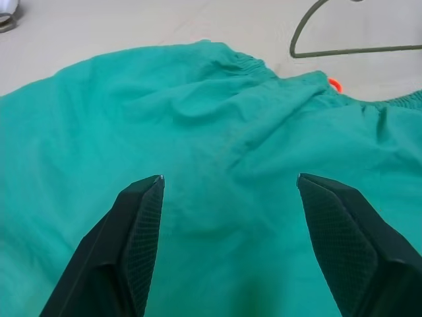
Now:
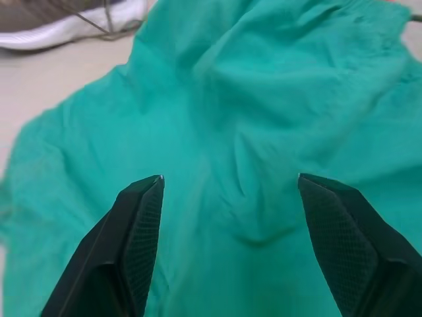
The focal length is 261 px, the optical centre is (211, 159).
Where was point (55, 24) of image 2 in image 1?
out of view
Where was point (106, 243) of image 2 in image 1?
on the gripper
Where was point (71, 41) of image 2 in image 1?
out of view
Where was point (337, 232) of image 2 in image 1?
on the gripper
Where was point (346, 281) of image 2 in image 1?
on the gripper
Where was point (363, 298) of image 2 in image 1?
on the gripper
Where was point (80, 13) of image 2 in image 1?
out of view
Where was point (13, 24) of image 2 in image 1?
out of view
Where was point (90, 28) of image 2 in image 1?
out of view
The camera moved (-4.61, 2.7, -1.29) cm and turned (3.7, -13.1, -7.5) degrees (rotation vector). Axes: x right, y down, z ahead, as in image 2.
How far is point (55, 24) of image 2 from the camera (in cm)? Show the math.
In image 1: out of view, so can't triangulate
Depth by eye ≈ 38.7 cm
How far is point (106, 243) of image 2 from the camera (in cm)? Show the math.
In image 1: it moves with the camera, so can't triangulate
Depth by eye ≈ 6.3 cm
